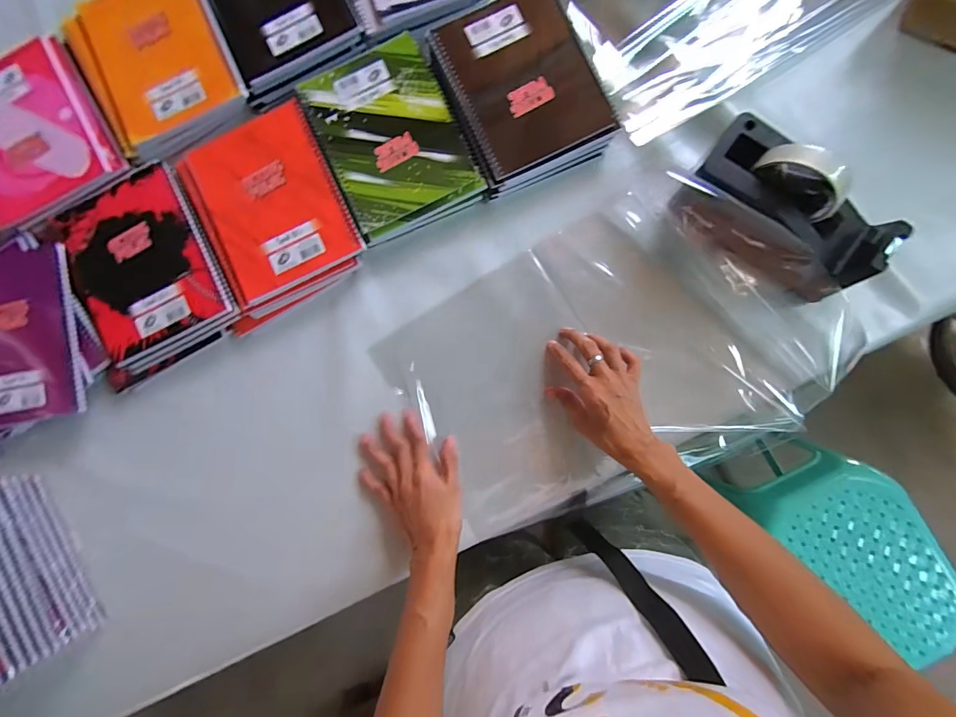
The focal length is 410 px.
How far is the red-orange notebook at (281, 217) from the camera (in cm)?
47.4
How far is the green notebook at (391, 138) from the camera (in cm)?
47.5
